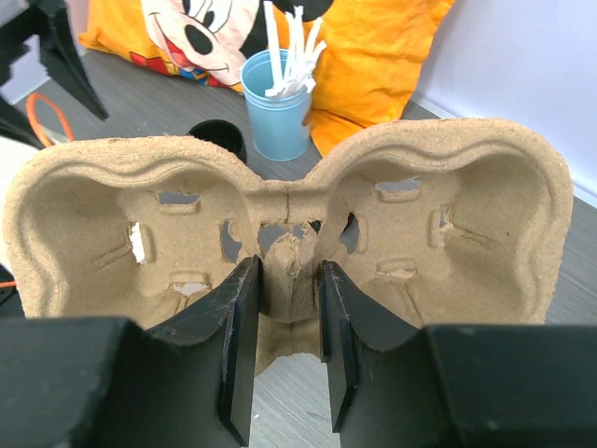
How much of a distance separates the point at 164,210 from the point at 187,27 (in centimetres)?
60.1

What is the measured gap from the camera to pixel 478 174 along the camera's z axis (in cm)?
15.6

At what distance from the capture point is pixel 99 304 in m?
0.16

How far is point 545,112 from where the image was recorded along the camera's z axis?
1.953 ft

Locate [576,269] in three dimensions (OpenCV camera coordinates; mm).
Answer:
(442, 73, 578)

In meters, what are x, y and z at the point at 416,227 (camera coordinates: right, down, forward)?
(0.055, 0.002, 0.172)

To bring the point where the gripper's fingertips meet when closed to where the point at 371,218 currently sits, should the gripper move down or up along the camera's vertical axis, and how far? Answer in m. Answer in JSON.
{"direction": "up", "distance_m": 0.020}

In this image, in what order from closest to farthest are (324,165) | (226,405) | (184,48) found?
(226,405) → (324,165) → (184,48)

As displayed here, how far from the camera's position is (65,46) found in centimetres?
32.3

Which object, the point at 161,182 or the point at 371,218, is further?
the point at 371,218

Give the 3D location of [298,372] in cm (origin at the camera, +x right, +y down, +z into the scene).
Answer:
(-0.1, 21.3, 52.1)

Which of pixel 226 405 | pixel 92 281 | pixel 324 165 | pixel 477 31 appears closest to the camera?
pixel 226 405

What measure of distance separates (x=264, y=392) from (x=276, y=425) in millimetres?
45

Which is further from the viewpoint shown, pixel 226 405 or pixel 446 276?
pixel 446 276

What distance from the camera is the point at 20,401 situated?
30 mm

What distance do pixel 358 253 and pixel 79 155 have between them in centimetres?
11.8

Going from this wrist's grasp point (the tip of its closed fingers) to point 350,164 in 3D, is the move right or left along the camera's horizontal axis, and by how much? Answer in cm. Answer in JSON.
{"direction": "right", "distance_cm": 2.0}

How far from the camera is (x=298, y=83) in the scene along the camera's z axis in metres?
0.50

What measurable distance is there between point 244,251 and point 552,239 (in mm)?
122

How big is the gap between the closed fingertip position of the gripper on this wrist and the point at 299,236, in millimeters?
19

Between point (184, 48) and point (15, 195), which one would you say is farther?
point (184, 48)

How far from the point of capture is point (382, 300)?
0.555 feet

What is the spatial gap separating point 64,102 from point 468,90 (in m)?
0.78

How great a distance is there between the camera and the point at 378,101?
62.2cm

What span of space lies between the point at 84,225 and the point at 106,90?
70.8 centimetres

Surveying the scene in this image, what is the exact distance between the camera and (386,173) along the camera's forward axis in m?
0.14

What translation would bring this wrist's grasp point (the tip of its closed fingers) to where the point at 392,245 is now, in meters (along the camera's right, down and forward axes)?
(0.046, -0.007, 0.024)
